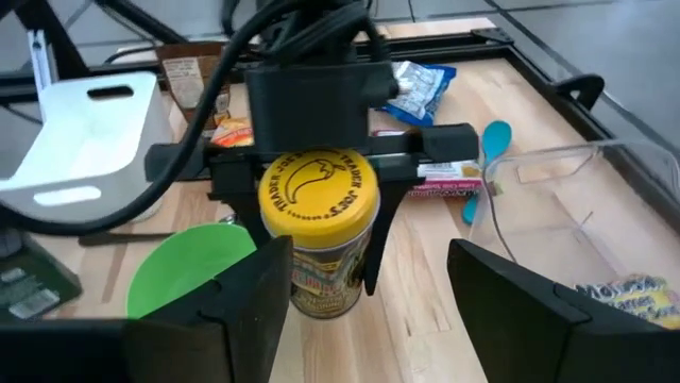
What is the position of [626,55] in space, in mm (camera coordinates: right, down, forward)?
(2103, -1012, 2524)

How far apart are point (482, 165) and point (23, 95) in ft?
2.364

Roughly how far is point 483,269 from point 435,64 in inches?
23.70

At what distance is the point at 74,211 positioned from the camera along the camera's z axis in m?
0.354

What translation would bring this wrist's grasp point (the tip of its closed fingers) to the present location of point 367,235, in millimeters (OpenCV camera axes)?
(1, 0, 46)

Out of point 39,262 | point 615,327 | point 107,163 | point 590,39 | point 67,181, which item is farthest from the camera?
point 590,39

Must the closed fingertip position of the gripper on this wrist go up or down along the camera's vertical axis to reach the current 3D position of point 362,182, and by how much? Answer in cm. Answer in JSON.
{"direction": "up", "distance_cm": 2.3}

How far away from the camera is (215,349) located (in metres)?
0.055

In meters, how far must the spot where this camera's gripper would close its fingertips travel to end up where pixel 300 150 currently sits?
0.065

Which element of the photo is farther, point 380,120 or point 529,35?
point 529,35

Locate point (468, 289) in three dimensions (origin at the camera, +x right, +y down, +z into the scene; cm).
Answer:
(3.4, 2.6, 9.2)

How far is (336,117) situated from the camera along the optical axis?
137mm

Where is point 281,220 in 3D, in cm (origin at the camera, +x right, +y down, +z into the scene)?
(-2.3, 1.1, 13.4)

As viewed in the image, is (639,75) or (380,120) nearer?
(380,120)

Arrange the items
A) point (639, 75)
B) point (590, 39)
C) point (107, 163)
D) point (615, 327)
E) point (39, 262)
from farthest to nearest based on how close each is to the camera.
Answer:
point (590, 39) → point (639, 75) → point (107, 163) → point (39, 262) → point (615, 327)

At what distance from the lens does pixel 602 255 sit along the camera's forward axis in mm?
349

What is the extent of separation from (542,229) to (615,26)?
3551 millimetres

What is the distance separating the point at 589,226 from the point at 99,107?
63.0 cm

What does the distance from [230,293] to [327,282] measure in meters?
0.105

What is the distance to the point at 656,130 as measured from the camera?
6.399ft

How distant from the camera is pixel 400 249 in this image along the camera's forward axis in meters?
0.360

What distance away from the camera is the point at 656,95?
2.183 meters

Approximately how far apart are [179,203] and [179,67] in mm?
172

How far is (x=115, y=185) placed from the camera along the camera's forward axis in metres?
0.343

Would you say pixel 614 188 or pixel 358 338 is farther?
pixel 614 188

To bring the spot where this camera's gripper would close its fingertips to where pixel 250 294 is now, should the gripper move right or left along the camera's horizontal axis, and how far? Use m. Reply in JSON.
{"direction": "left", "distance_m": 0.029}

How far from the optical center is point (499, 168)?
297mm
